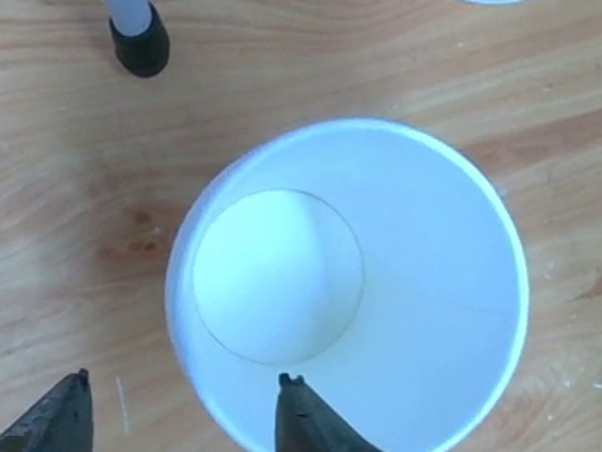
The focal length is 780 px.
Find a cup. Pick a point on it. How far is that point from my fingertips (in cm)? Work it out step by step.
Where the fingertips would meet: pixel (183, 393), depth ≈ 14.9 cm
Cup: pixel (347, 277), depth ≈ 27.5 cm
Forward = object depth − fingertip depth = 27.5 − 14.9 = 12.6 cm
Right of the fingertips ≈ 5.7 cm
Down from the fingertips ≈ -2.6 cm
Straight-line distance = √(forward² + right² + down²) = √(12.6² + 5.7² + (-2.6)²) = 14.1 cm
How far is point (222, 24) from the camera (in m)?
0.292
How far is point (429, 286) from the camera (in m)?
0.228
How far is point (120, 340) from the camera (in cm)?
30.0
